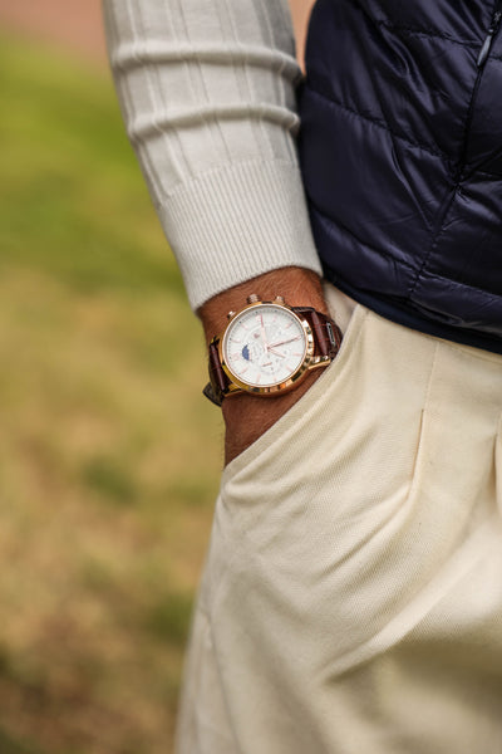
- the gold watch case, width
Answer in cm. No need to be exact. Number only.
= 4
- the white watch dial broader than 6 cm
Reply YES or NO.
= NO.
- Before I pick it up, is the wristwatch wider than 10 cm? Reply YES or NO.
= NO.
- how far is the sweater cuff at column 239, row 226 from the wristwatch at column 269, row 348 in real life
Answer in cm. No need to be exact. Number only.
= 6
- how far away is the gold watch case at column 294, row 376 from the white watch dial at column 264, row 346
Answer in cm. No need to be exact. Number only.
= 2
